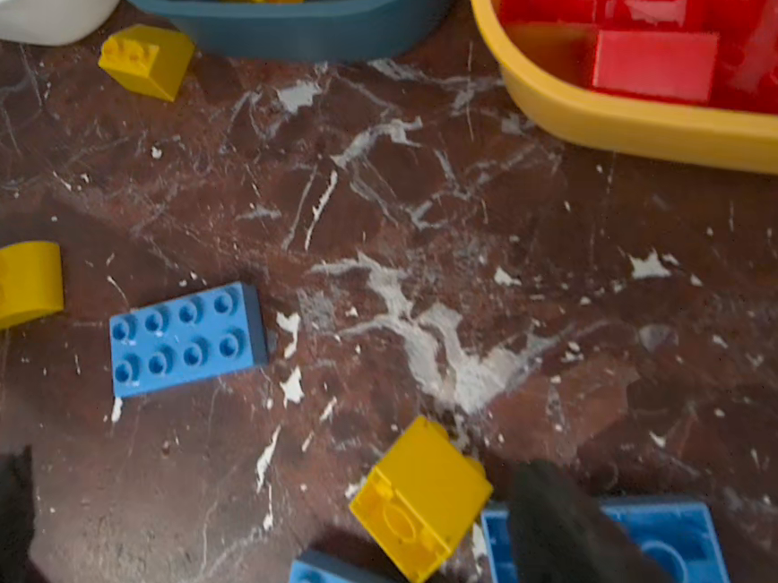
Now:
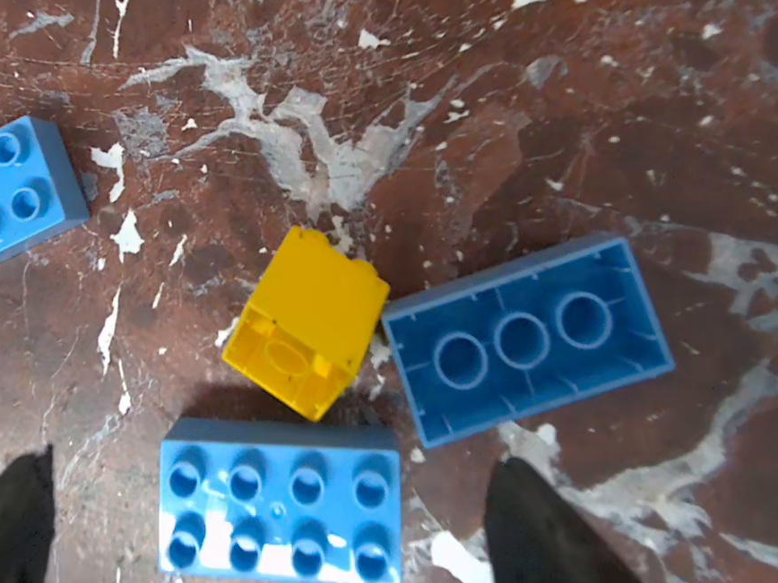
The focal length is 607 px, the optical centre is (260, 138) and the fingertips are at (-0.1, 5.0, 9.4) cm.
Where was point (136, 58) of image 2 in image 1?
[321, 253]
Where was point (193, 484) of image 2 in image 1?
out of view
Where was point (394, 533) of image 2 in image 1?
out of view
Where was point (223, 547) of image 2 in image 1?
out of view
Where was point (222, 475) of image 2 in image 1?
out of view
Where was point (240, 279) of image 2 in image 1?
[372, 445]
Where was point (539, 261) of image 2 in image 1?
[626, 504]
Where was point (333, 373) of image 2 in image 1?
[435, 548]
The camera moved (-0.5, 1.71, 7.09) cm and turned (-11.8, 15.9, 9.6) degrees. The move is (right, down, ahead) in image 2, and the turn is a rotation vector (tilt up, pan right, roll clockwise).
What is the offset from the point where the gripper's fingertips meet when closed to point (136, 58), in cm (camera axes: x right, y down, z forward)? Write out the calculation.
Match in image 1: (321, 253)
Lens distortion: small, but non-square pixels can throw off triangulation
Depth by eye ≈ 19.6 cm
Right of the camera ≈ -4.0 cm
Down from the camera ≈ -2.4 cm
From the fingertips = (right, down, depth) - fingertips = (-4.0, -2.4, 19.6) - (-0.1, 5.0, 9.4) = (-3.9, -7.4, 10.2) cm
Between the fingers? no
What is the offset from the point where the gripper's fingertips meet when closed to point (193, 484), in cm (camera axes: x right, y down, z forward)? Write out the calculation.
Match in image 1: out of view, so can't triangulate
Depth by eye ≈ 16.2 cm
Right of the camera ≈ -1.8 cm
Down from the camera ≈ 8.6 cm
From the fingertips = (right, down, depth) - fingertips = (-1.8, 8.6, 16.2) - (-0.1, 5.0, 9.4) = (-1.7, 3.6, 6.8) cm
Between the fingers? no
